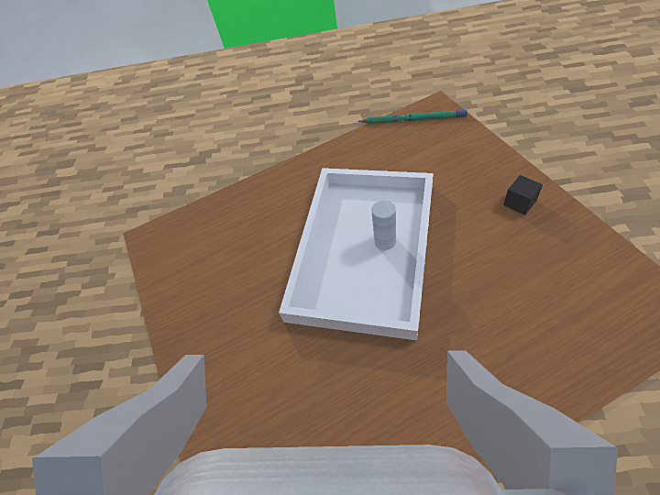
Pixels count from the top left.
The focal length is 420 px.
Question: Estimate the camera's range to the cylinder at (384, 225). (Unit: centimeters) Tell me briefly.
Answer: Estimated at 40.8 centimetres.

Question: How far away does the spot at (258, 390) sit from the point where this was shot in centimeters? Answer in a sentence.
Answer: Its depth is about 37.7 centimetres.

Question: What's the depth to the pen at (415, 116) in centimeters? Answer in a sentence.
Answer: Its depth is about 55.3 centimetres.

